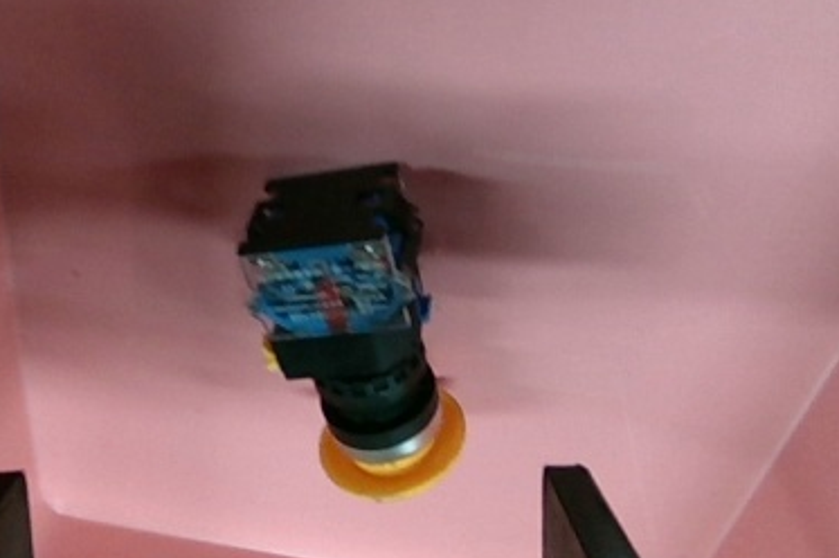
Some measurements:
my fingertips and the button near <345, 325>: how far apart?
The button near <345, 325> is 3.8 centimeters away.
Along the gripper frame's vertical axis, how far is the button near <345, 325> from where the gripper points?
Go 2.2 centimeters up.
